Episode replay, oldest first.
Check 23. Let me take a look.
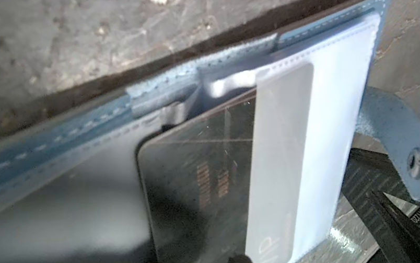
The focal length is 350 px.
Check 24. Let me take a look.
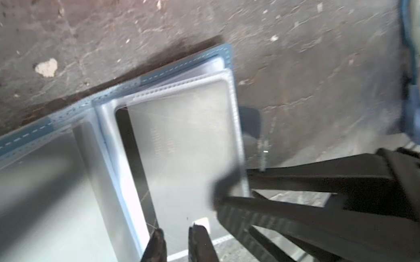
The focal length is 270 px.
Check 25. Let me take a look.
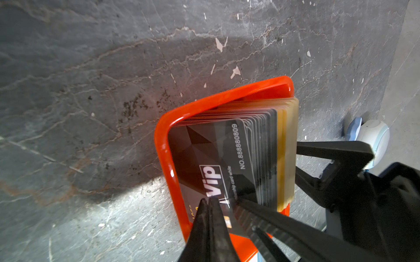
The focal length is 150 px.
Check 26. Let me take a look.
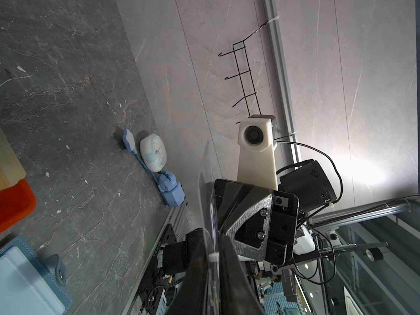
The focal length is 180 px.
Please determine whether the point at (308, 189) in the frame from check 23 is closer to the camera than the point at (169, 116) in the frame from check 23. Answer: no
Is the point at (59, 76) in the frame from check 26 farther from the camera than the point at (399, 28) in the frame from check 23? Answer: yes
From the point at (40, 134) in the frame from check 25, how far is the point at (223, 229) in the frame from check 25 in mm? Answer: 100 mm
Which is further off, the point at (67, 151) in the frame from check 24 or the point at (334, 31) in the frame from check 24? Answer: the point at (334, 31) in the frame from check 24
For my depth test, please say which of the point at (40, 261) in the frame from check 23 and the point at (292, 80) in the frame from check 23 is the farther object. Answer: the point at (292, 80) in the frame from check 23
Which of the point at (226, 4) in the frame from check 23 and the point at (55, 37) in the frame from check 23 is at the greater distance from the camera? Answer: the point at (226, 4) in the frame from check 23
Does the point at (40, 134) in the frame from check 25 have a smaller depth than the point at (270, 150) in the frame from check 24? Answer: yes
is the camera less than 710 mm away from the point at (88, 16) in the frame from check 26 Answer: yes
